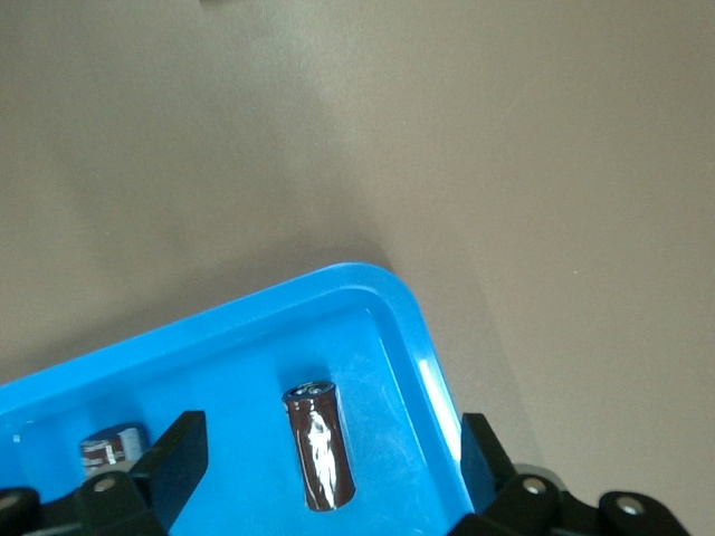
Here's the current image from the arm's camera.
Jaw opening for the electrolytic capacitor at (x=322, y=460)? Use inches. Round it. It's about 1 inch across.
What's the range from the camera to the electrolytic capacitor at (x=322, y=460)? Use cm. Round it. Estimated at 22 centimetres.
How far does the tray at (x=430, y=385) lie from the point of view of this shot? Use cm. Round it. Roughly 22 centimetres.
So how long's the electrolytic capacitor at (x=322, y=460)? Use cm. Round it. Estimated 7 centimetres.
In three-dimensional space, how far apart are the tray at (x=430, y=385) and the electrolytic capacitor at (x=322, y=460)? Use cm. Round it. My estimate is 7 centimetres.
